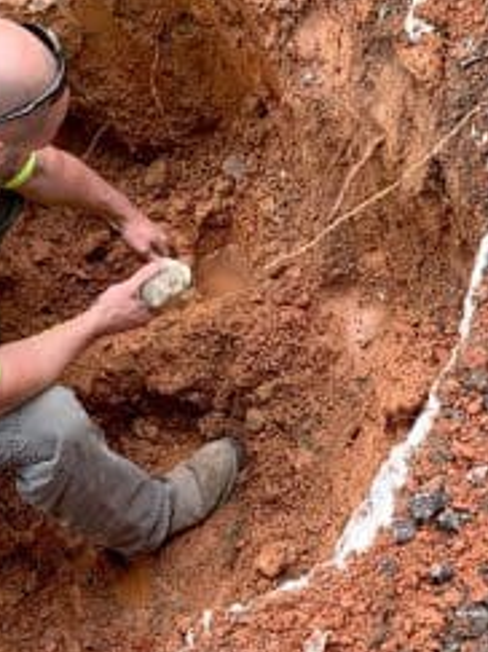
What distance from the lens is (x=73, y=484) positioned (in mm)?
3258

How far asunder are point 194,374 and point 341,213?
2.10ft

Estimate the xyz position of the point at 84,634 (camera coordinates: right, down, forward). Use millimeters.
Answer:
(-458, 884, 3624)

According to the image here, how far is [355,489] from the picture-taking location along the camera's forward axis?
298 cm

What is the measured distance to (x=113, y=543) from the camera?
137 inches

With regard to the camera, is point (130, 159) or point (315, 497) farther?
point (130, 159)

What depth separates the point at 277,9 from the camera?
331 centimetres

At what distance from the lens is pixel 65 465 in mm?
3210

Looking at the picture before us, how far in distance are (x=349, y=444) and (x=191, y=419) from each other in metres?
0.71

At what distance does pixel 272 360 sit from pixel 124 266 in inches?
27.4

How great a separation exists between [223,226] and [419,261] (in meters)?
0.85

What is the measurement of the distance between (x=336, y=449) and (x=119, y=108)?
126 centimetres

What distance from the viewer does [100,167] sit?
3907mm

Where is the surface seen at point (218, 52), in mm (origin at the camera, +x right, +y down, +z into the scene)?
(-72, -763, 3591)

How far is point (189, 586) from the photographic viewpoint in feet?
11.4

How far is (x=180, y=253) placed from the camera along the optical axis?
377cm

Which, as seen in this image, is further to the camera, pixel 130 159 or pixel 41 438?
pixel 130 159

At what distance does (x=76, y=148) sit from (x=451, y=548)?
208cm

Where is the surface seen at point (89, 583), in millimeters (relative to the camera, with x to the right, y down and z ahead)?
(-457, 764, 3753)

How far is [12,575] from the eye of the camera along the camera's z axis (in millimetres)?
3845
